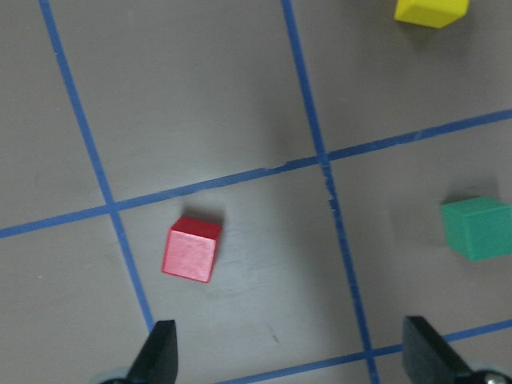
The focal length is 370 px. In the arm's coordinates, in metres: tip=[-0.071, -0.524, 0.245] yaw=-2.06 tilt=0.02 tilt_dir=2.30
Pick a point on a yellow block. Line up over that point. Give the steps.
Yellow block: at (436, 14)
Where the gripper would land: (272, 215)
Error right in the image: about 0.153 m
Error up in the image: about 0.193 m
Image right, in the arm's axes = (cos(yaw), sin(yaw)) = (cos(-2.06), sin(-2.06)) = (-0.470, -0.883)
Image up, in the arm's axes = (-sin(yaw), cos(yaw)) = (0.883, -0.470)
Move = error right * image right + error up * image up = 0.153 * (-0.470, -0.883) + 0.193 * (0.883, -0.470) = (0.099, -0.226) m
Goal = tip + move = (-0.071, -0.524) + (0.099, -0.226) = (0.028, -0.750) m
Length of the move = sqrt(0.099^2 + (-0.226)^2) = 0.247 m
Lined up before the move (within 0.02 m)? 0.247 >= 0.02, so no
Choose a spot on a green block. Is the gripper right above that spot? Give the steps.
Green block: at (477, 223)
Where the gripper would land: (272, 215)
Error right in the image: about 0.199 m
Error up in the image: about -0.003 m
Image right, in the arm's axes = (cos(yaw), sin(yaw)) = (cos(-2.06), sin(-2.06)) = (-0.470, -0.883)
Image up, in the arm's axes = (-sin(yaw), cos(yaw)) = (0.883, -0.470)
Move = error right * image right + error up * image up = 0.199 * (-0.470, -0.883) + (-0.003) * (0.883, -0.470) = (-0.096, -0.174) m
Goal = tip + move = (-0.071, -0.524) + (-0.096, -0.174) = (-0.167, -0.698) m
Length of the move = sqrt((-0.096)^2 + (-0.174)^2) = 0.199 m
Lined up (within 0.02 m)? 0.199 >= 0.02, so no
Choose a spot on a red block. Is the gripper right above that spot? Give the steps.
Red block: at (193, 238)
Where the gripper would land: (272, 215)
Error right in the image: about -0.079 m
Error up in the image: about -0.011 m
Image right, in the arm's axes = (cos(yaw), sin(yaw)) = (cos(-2.06), sin(-2.06)) = (-0.470, -0.883)
Image up, in the arm's axes = (-sin(yaw), cos(yaw)) = (0.883, -0.470)
Move = error right * image right + error up * image up = -0.079 * (-0.470, -0.883) + (-0.011) * (0.883, -0.470) = (0.027, 0.075) m
Goal = tip + move = (-0.071, -0.524) + (0.027, 0.075) = (-0.044, -0.449) m
Length of the move = sqrt(0.027^2 + 0.075^2) = 0.080 m
Lined up (within 0.02 m)? 0.080 >= 0.02, so no
